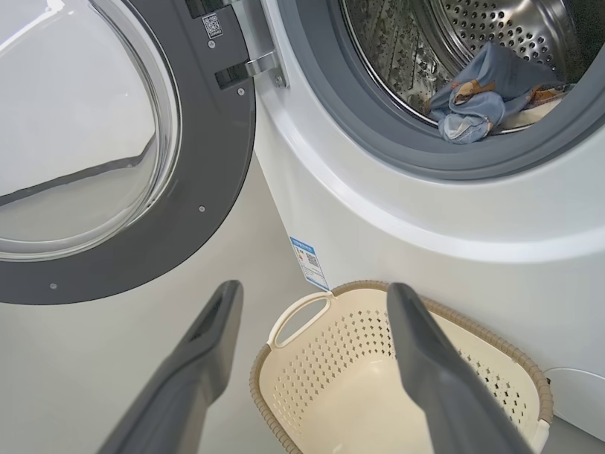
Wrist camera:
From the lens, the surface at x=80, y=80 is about 0.334m away.
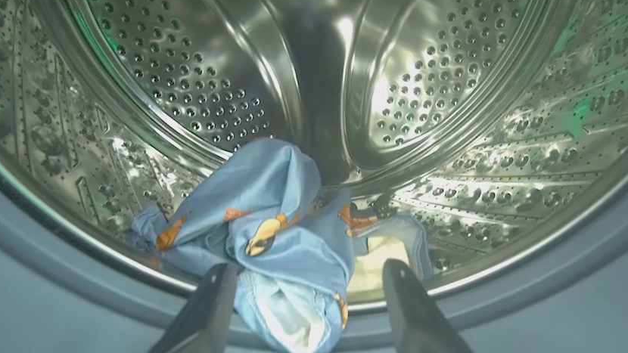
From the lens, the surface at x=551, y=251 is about 0.176m away.
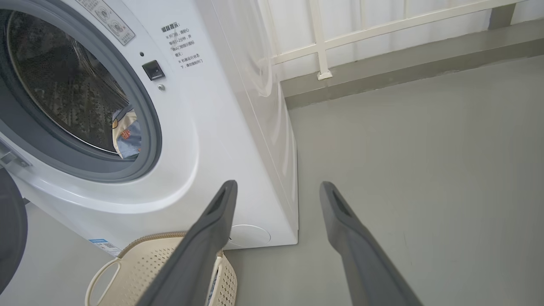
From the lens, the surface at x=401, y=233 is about 0.419m away.
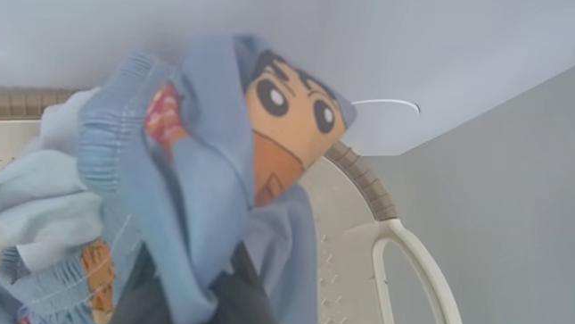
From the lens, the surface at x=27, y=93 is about 0.155m away.
